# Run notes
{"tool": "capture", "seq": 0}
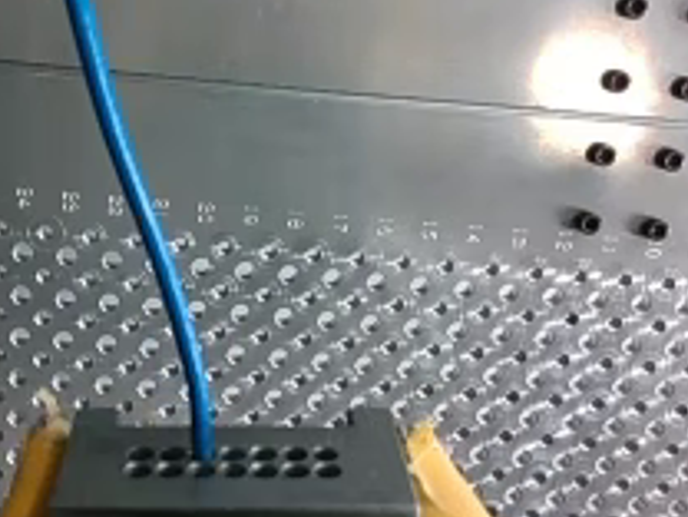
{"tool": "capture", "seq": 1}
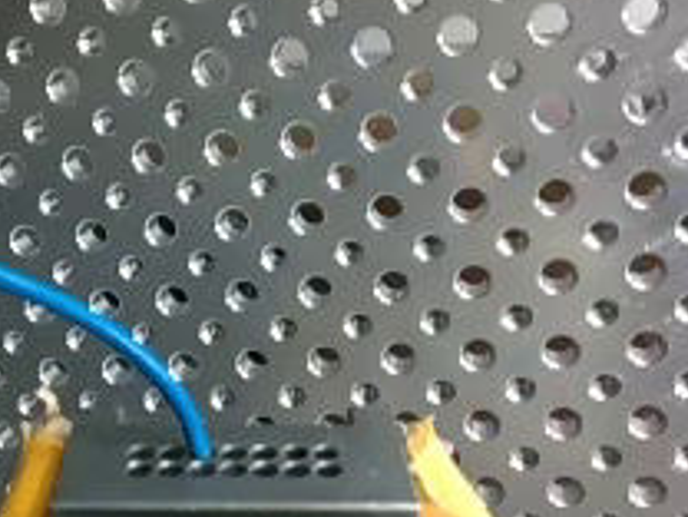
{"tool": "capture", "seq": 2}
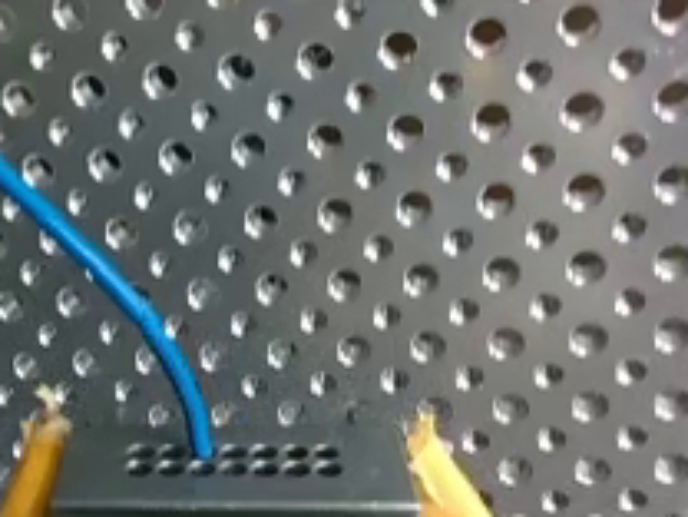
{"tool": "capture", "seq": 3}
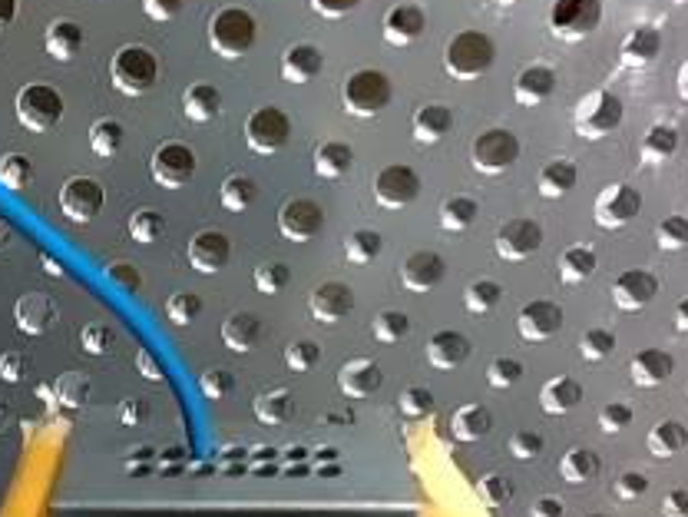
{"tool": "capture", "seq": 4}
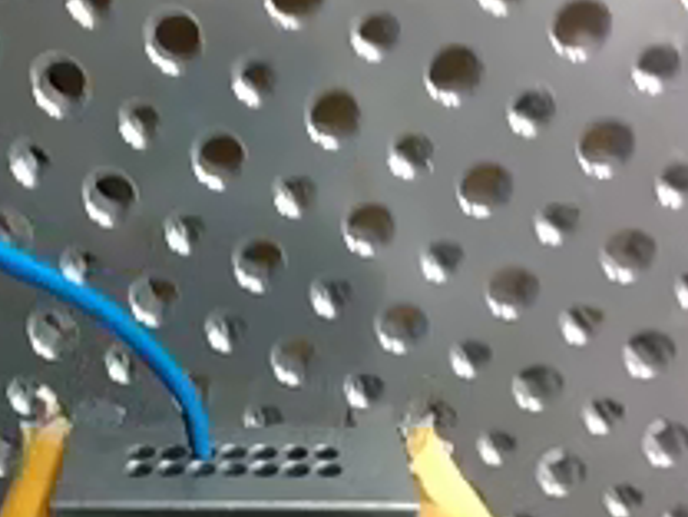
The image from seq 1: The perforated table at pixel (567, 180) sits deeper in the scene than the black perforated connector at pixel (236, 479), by 14.0 cm.
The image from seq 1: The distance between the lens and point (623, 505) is 27.3 cm.
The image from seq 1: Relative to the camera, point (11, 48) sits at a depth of 25.6 cm.
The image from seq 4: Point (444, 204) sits 17.5 cm from the camera.
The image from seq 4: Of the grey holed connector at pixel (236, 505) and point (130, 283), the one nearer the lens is the grey holed connector at pixel (236, 505).
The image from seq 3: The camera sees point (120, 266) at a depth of 20.9 cm.
